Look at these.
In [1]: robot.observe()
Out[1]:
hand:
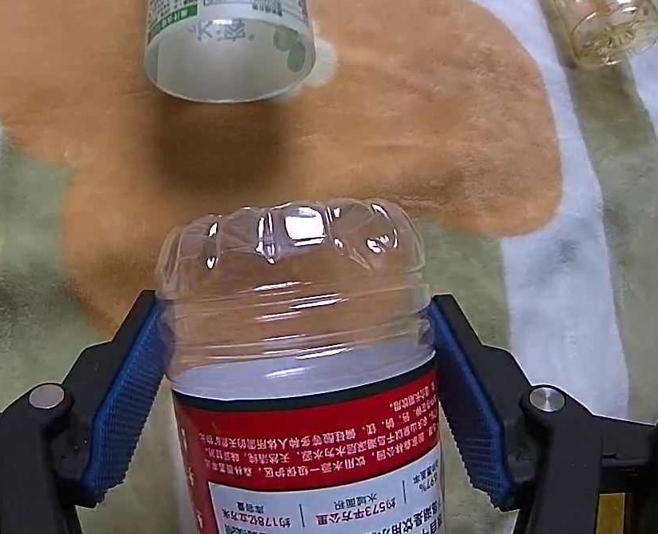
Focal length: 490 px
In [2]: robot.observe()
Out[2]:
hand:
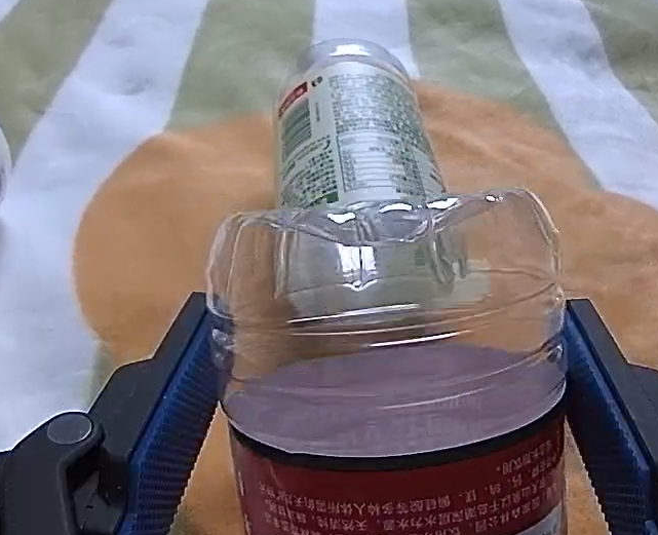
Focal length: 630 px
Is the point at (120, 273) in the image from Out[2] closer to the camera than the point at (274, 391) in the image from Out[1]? no
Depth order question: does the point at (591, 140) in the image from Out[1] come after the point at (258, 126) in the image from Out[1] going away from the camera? yes
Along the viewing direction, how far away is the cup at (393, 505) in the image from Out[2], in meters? 0.085 m
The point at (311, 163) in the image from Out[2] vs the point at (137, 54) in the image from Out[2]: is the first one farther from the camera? no
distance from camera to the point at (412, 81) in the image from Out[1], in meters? 0.206 m
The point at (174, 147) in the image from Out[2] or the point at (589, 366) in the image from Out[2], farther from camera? the point at (174, 147) in the image from Out[2]
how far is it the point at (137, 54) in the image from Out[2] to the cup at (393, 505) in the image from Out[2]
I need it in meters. 0.322 m
